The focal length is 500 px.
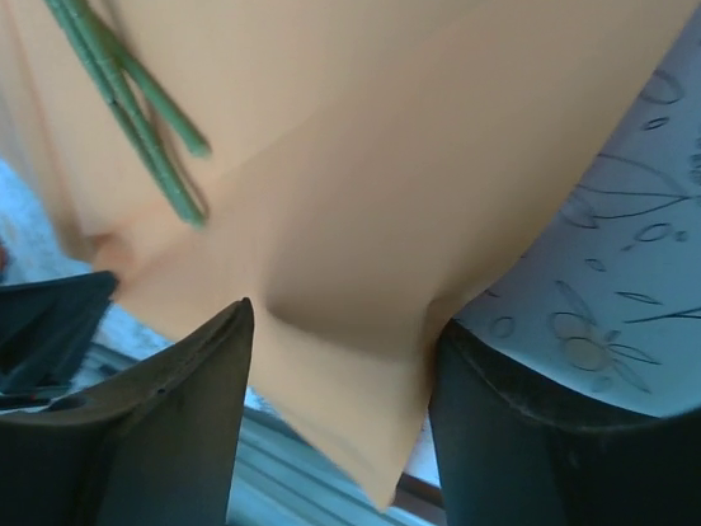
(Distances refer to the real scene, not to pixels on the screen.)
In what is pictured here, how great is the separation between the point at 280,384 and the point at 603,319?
6.39 inches

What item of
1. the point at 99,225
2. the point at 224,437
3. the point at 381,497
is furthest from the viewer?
the point at 99,225

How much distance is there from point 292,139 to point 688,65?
0.100 m

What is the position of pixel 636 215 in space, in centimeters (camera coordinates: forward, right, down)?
(9.9, 5.6, -0.9)

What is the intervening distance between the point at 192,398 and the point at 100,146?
0.203 meters

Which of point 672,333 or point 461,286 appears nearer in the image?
point 672,333

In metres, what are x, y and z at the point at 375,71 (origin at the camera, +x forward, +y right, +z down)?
(0.118, 0.006, -0.046)

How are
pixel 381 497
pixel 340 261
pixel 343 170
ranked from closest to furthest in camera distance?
pixel 343 170, pixel 340 261, pixel 381 497

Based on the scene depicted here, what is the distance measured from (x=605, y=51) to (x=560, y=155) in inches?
0.84

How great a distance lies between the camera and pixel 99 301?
0.299 m

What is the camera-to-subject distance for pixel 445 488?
4.58 inches

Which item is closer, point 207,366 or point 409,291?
point 207,366

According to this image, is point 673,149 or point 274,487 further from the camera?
point 274,487

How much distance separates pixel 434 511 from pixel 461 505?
0.456ft

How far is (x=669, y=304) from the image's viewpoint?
0.103 meters

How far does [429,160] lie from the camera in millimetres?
120

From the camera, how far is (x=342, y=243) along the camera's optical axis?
0.514 feet

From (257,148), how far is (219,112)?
2.1cm

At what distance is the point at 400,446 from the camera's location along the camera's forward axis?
0.197m

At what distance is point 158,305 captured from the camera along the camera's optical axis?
0.286 meters

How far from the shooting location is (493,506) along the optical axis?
0.263 feet

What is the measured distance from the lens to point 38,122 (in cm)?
29.0

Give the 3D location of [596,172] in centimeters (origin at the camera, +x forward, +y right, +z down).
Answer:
(10.0, 4.9, -1.8)
